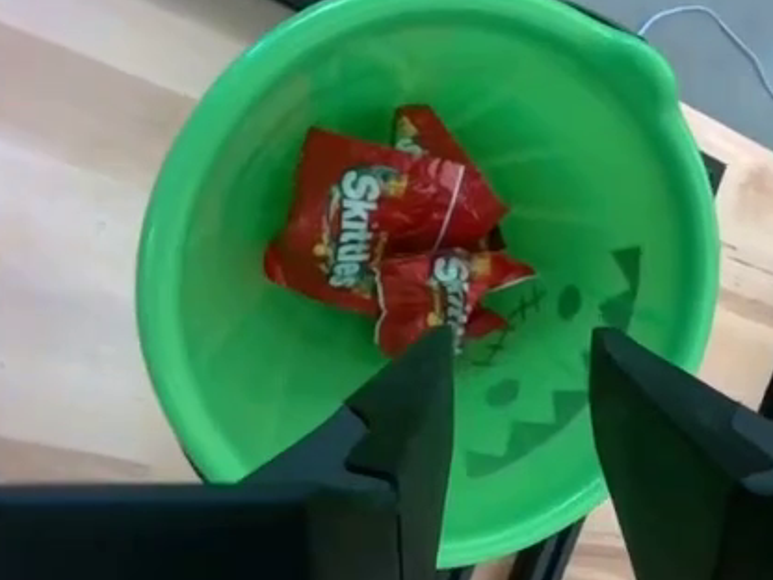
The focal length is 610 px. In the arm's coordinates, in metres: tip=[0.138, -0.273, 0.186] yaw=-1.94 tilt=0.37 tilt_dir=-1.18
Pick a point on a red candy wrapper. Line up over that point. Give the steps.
Red candy wrapper: at (383, 199)
Where the gripper would land: (409, 267)
Gap right in the picture ≈ -0.010 m
Gap up in the picture ≈ 0.026 m
Picture right, in the arm's axes = (cos(yaw), sin(yaw)) = (cos(-1.94), sin(-1.94)) = (-0.361, -0.933)
Picture up, in the arm's axes = (-sin(yaw), cos(yaw)) = (0.933, -0.361)
Move = gap right × picture right + gap up × picture up = -0.010 × (-0.361, -0.933) + 0.026 × (0.933, -0.361) = (0.028, 0.000) m
New position = tip + move = (0.138, -0.273) + (0.028, 0.000) = (0.166, -0.273) m
Length of the move = √(0.028² + 0.000²) = 0.028 m
Lined up already (within 0.02 m)? 0.028 ≥ 0.02, so no
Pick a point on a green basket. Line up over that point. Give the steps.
Green basket: at (549, 88)
Where the gripper would land: (409, 267)
Gap right in the picture ≈ 0.038 m
Gap up in the picture ≈ 0.064 m
Picture right, in the arm's axes = (cos(yaw), sin(yaw)) = (cos(-1.94), sin(-1.94)) = (-0.361, -0.933)
Picture up, in the arm's axes = (-sin(yaw), cos(yaw)) = (0.933, -0.361)
Move = gap right × picture right + gap up × picture up = 0.038 × (-0.361, -0.933) + 0.064 × (0.933, -0.361) = (0.046, -0.059) m
New position = tip + move = (0.138, -0.273) + (0.046, -0.059) = (0.184, -0.332) m
Length of the move = √(0.046² + (-0.059)²) = 0.075 m
Lined up already (within 0.02 m)? 0.075 ≥ 0.02, so no
